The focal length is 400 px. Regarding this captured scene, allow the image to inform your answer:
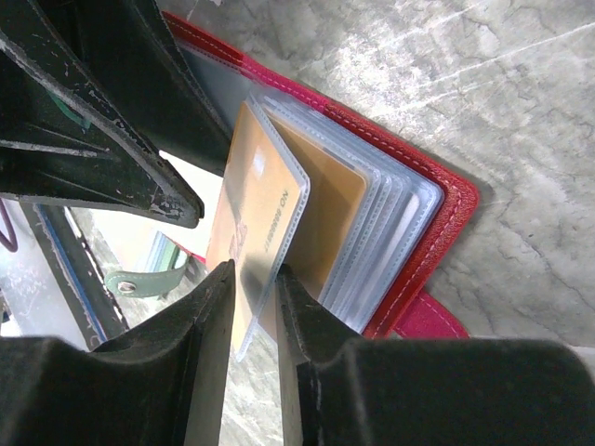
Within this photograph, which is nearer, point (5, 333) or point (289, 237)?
point (289, 237)

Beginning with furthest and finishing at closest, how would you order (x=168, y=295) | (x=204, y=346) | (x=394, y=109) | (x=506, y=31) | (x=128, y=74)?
(x=168, y=295) → (x=128, y=74) → (x=394, y=109) → (x=506, y=31) → (x=204, y=346)

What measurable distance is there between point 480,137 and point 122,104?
5.34 inches

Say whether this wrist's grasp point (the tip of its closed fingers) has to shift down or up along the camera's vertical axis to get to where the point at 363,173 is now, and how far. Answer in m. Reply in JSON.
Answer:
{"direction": "up", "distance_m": 0.032}

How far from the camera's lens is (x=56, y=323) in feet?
1.585

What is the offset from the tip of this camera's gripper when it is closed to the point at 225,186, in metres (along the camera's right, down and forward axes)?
(-0.014, -0.033, 0.016)

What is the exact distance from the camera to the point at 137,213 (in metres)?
0.146

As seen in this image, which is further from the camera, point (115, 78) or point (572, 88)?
point (115, 78)

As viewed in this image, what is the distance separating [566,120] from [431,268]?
0.053m

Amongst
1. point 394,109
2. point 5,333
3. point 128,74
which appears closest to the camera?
point 394,109

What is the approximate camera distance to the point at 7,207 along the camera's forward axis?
47.8 centimetres

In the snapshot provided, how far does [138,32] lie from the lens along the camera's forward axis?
145mm

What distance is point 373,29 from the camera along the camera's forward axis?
12.3 cm

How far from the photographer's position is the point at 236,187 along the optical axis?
0.503 feet

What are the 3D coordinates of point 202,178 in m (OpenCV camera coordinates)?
(-0.045, -0.021, 0.186)

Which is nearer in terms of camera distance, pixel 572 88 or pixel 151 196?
pixel 572 88

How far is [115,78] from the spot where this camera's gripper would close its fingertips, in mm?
96

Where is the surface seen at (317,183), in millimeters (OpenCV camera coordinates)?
(6, -12, 127)

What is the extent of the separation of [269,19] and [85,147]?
8.0cm

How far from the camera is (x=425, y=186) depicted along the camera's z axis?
118 millimetres

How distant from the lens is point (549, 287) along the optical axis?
11.3cm

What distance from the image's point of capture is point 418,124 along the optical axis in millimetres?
123

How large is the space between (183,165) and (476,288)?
5.31 inches

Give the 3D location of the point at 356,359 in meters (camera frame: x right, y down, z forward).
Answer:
(0.005, 0.011, 0.033)

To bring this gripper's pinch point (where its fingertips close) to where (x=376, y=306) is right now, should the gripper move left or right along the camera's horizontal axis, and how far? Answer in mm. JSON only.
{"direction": "right", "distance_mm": 42}

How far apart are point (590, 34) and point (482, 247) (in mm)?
58

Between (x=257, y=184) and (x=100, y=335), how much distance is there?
0.319 metres
